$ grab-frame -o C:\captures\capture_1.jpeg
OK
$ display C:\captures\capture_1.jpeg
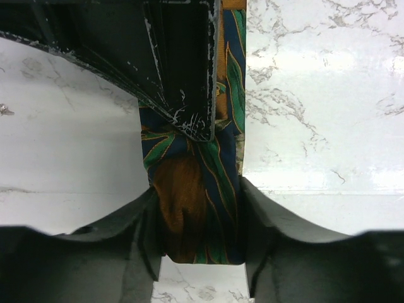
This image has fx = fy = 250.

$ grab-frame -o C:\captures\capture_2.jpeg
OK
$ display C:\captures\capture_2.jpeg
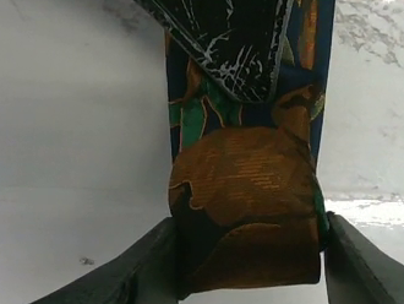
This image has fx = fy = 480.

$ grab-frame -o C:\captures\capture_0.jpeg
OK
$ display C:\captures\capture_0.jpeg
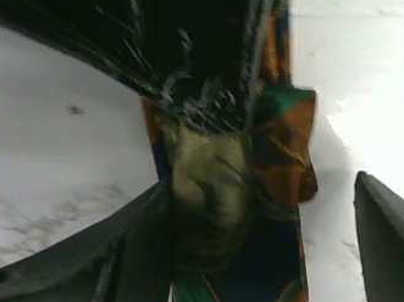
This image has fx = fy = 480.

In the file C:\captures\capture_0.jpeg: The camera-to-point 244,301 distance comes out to 0.135 m.
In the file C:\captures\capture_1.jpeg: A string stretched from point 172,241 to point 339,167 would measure 0.123 m.
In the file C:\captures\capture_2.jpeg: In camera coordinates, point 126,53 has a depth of 0.163 m.
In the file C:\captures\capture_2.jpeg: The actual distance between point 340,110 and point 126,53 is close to 0.075 m.
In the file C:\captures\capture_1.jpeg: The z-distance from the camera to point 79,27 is 0.096 m.
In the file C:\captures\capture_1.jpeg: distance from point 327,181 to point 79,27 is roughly 0.168 m
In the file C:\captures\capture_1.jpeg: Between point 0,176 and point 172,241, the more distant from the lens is point 0,176.
